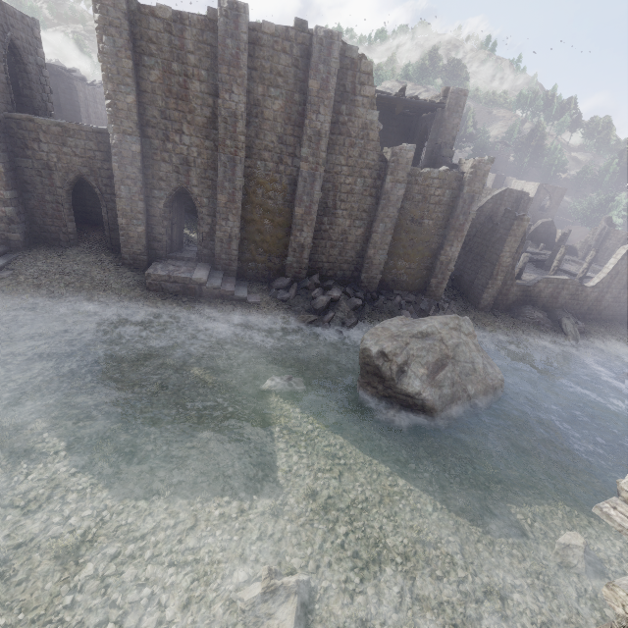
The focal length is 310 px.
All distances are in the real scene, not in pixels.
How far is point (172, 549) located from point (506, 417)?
14.7 m

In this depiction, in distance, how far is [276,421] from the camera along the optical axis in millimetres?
11828

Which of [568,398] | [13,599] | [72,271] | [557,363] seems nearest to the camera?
[13,599]

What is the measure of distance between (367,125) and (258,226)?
26.4 feet

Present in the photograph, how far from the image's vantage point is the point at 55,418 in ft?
32.8

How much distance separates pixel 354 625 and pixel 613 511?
19.0 feet

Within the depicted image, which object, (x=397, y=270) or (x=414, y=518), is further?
(x=397, y=270)

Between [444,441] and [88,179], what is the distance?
21.5 m

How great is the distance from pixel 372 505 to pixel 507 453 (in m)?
6.92

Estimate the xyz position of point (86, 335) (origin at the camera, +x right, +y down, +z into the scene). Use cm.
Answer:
(-980, 91, 1355)

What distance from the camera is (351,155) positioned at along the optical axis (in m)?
17.5

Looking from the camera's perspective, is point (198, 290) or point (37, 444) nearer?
point (37, 444)

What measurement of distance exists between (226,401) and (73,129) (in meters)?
15.6

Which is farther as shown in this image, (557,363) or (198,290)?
(557,363)

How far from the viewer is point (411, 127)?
25656 millimetres

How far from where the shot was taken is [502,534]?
9641mm

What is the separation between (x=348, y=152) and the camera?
17.4 meters

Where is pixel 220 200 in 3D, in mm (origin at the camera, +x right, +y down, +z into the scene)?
(-5087, -6153, 17047)

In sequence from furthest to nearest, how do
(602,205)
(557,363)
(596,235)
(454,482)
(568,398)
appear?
(602,205)
(596,235)
(557,363)
(568,398)
(454,482)

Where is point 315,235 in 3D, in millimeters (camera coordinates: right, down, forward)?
(90, -4786, 19266)

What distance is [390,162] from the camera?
17.7m

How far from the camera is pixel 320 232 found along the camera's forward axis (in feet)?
63.0

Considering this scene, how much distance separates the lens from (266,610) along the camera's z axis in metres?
6.71
